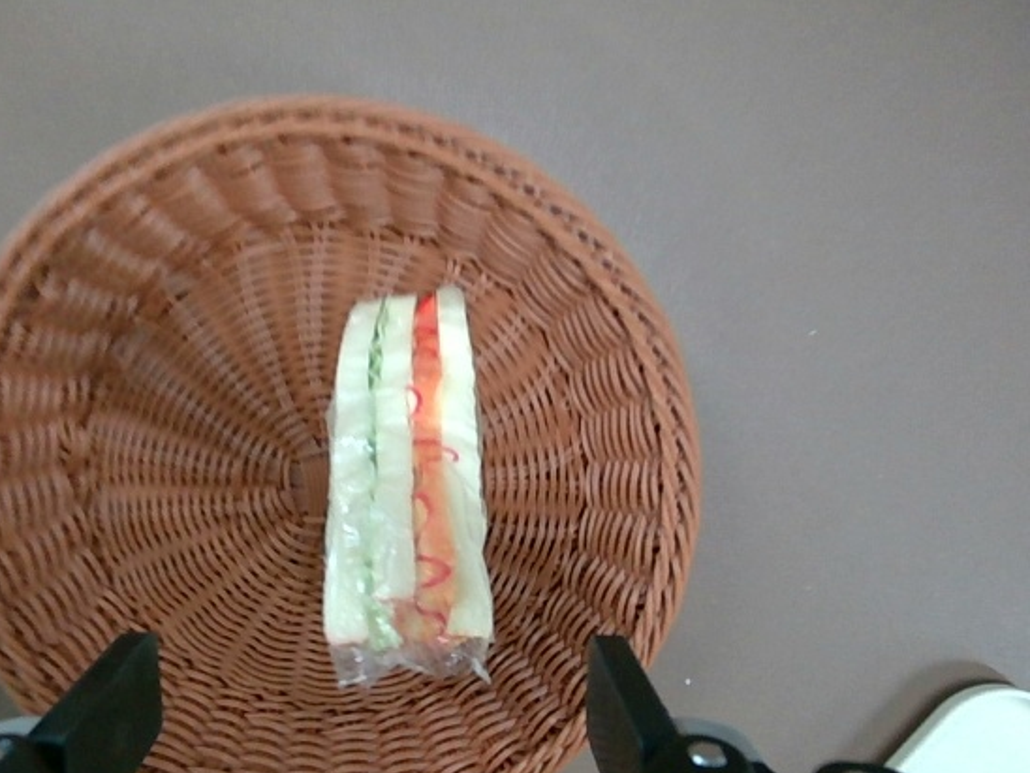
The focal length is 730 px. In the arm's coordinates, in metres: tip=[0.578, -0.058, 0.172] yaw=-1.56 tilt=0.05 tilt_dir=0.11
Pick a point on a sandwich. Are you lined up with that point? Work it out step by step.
Sandwich: pixel (406, 488)
Where the gripper would land: (398, 535)
Offset right in the picture ≈ 0.003 m
Offset up in the picture ≈ 0.016 m
Picture right, in the arm's axes = (cos(yaw), sin(yaw)) = (cos(-1.56), sin(-1.56)) = (0.011, -1.000)
Picture up, in the arm's axes = (-sin(yaw), cos(yaw)) = (1.000, 0.011)
Move = offset right * picture right + offset up * picture up = 0.003 * (0.011, -1.000) + 0.016 * (1.000, 0.011) = (0.016, -0.003) m
Target = tip + move = (0.578, -0.058) + (0.016, -0.003) = (0.594, -0.061) m
Length of the move = sqrt(0.016^2 + (-0.003)^2) = 0.016 m
Lined up (within 0.02 m)? 0.016 < 0.02, so yes
